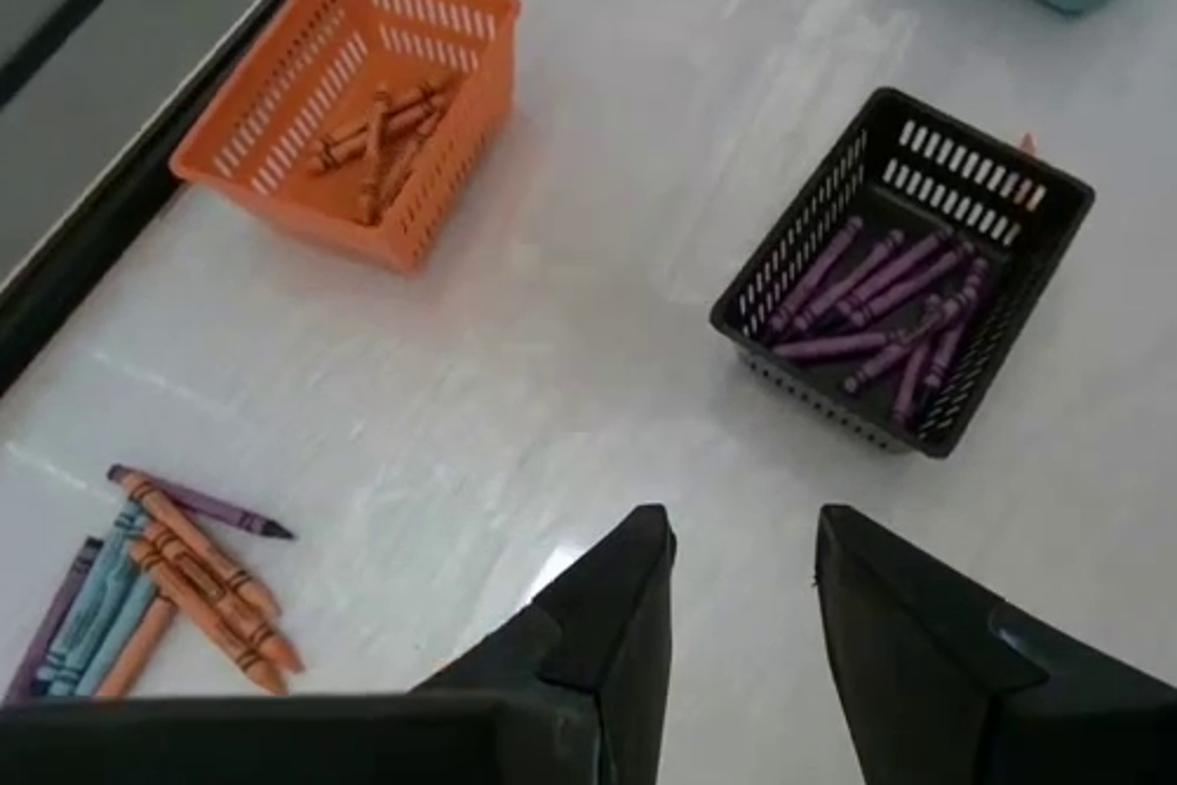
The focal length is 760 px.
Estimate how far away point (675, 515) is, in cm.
34.1
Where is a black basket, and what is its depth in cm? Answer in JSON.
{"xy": [915, 172], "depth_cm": 37.9}
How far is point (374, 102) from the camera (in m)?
0.42
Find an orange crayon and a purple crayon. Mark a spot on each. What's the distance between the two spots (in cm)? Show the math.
Orange crayon: pixel (142, 490), depth ≈ 32.6 cm
Purple crayon: pixel (846, 236), depth ≈ 38.4 cm
Offset across the image ≈ 34.0 cm
Depth offset = 38.4 − 32.6 = 5.8 cm
Total distance = √(offset across the image² + depth offset²) = √(34.0² + 5.8²) = 34.5 cm
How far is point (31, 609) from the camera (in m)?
0.33
